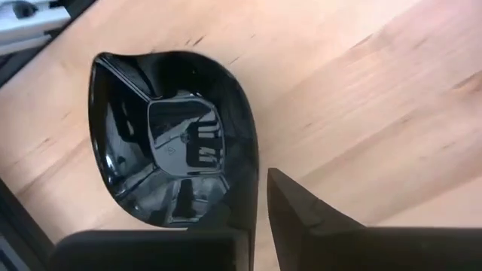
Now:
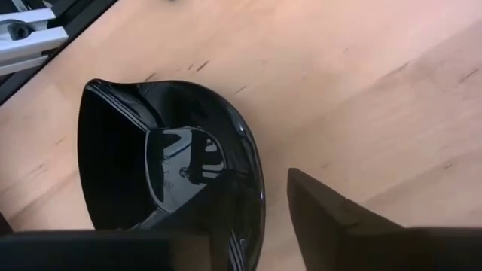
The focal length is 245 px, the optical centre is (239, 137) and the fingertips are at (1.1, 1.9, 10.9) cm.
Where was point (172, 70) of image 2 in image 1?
[170, 45]
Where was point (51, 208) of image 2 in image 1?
[59, 180]
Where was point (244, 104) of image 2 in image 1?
[238, 72]
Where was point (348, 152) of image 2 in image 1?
[326, 112]
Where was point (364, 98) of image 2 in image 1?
[337, 65]
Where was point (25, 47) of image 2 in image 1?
[28, 26]
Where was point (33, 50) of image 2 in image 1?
[36, 30]
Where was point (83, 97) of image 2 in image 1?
[93, 70]
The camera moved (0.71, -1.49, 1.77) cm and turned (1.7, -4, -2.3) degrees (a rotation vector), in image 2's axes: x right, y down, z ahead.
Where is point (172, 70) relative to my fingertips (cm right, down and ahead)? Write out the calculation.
In image 1: (170, 45)
Lens distortion: small
With the camera's turn undone = (170, 45) rotated by (-1.7, 4, 2.3) degrees = (192, 52)
Parallax in x = 192 - 172 = 20 px
Pixels from centre = 192 - 239 = -47 px
Depth = (focal length · move right - pixels from centre · move ahead) / parallax = (245 · 0.71 - (-47) · 1.77) / 20 = (173.95 - (-83.19)) / 20 = 257.14 / 20 = 12.9 cm
Right of the camera = (x - centre x) · depth / focal length = (172 - 239) · 12.9 / 245 = -3.5 cm
Down from the camera = (y - centre y) · depth / focal length = (70 - 137) · 12.9 / 245 = -3.5 cm
From the fingertips = (right, down, depth) - fingertips = (-3.5, -3.5, 12.9) - (1.1, 1.9, 10.9) = (-4.6, -5.4, 2.0) cm
Is that point where the fingertips would close? no
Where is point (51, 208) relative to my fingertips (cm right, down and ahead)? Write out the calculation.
In image 1: (59, 180)
Lens distortion: small
With the camera's turn undone = (59, 180) rotated by (-1.7, 4, 2.3) degrees = (82, 179)
Parallax in x = 82 - 51 = 31 px
Pixels from centre = 82 - 239 = -157 px
Depth = (focal length · move right - pixels from centre · move ahead) / parallax = (245 · 0.71 - (-157) · 1.77) / 31 = (173.95 - (-277.89)) / 31 = 451.84 / 31 = 14.6 cm
Right of the camera = (x - centre x) · depth / focal length = (51 - 239) · 14.6 / 245 = -11.2 cm
Down from the camera = (y - centre y) · depth / focal length = (208 - 137) · 14.6 / 245 = 4.2 cm
From the fingertips = (right, down, depth) - fingertips = (-11.2, 4.2, 14.6) - (1.1, 1.9, 10.9) = (-12.3, 2.3, 3.7) cm
Is that point where the fingertips would close? no
